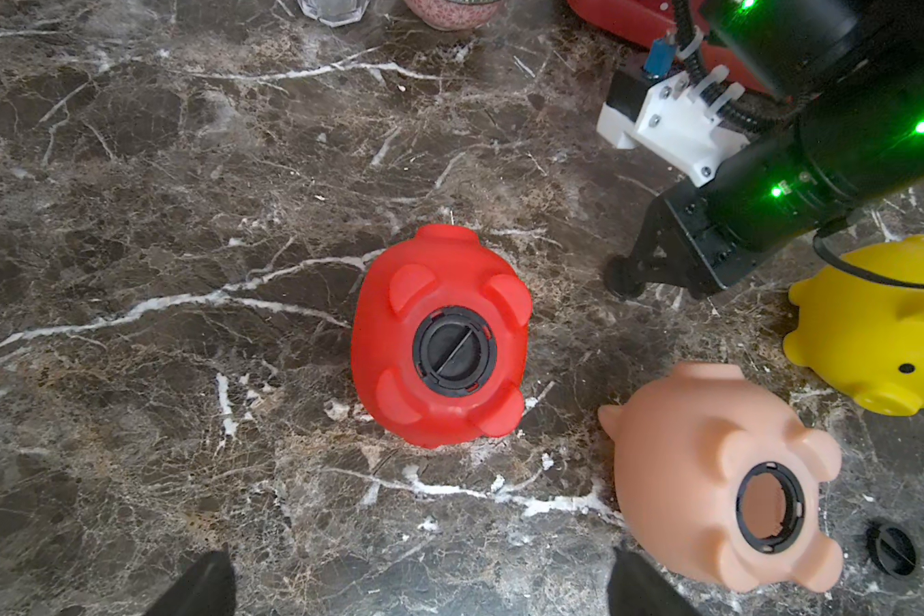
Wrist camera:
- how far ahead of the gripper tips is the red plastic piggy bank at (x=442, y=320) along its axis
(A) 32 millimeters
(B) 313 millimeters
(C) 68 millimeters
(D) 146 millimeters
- D
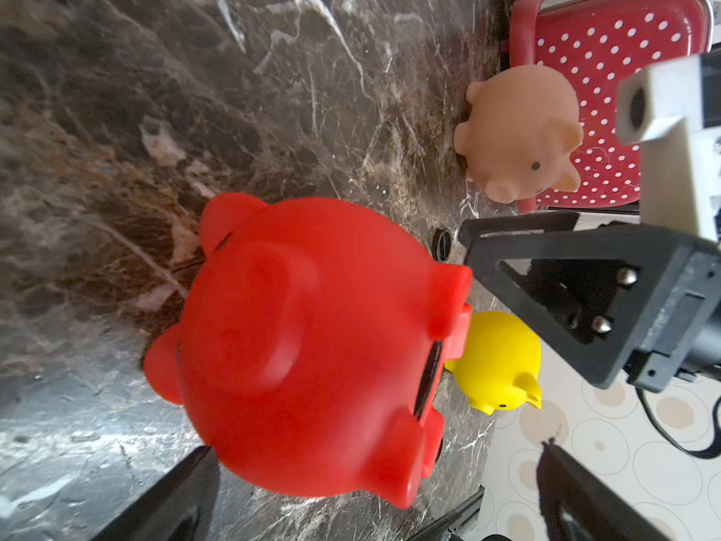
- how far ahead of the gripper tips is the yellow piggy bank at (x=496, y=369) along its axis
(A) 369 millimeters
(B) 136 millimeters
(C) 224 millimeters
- C
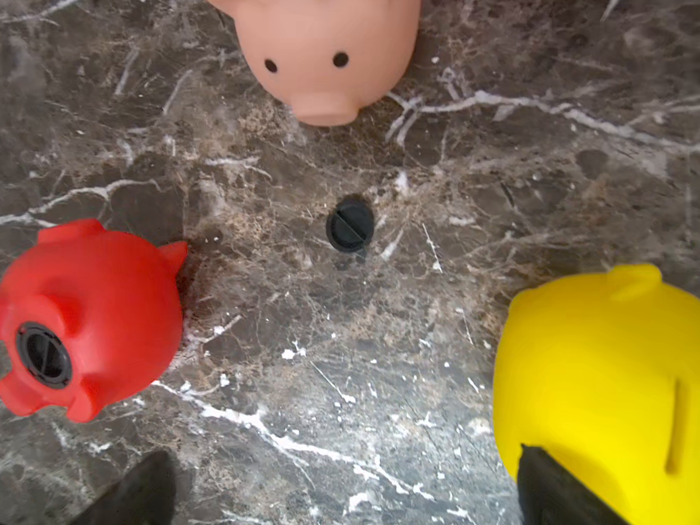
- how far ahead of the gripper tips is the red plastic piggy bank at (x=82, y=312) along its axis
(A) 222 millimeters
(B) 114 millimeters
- B
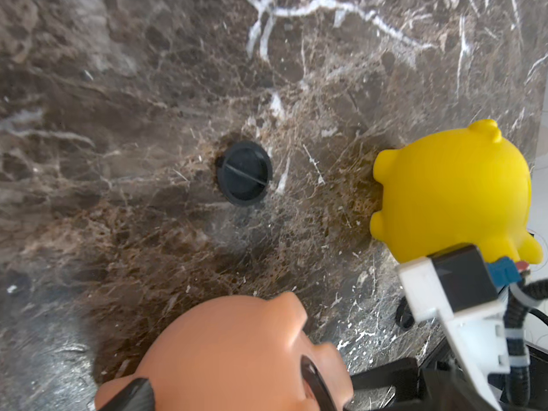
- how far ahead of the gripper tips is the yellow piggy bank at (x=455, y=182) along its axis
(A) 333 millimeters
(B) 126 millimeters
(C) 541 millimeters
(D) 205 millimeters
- B
